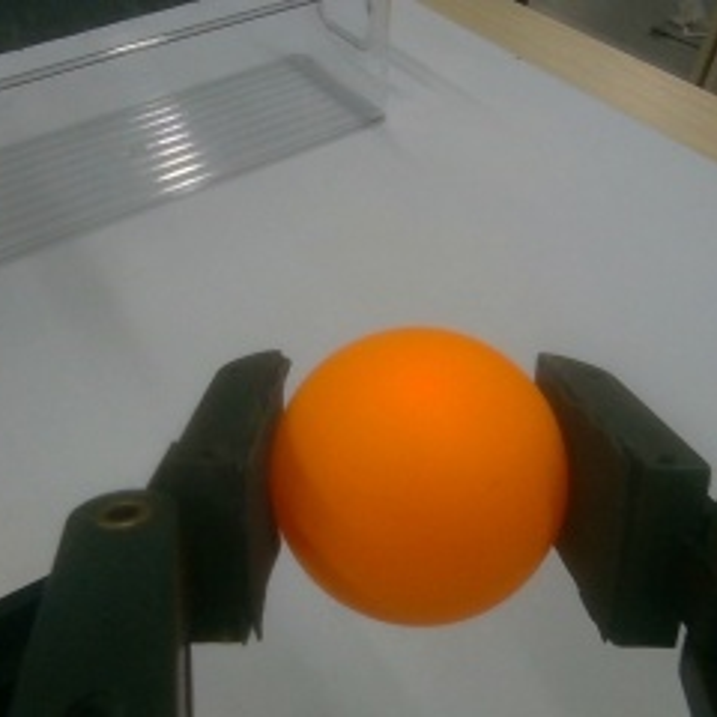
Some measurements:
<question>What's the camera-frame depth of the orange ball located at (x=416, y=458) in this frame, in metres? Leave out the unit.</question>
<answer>0.071</answer>
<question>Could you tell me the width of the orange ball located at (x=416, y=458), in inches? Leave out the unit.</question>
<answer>1.4</answer>
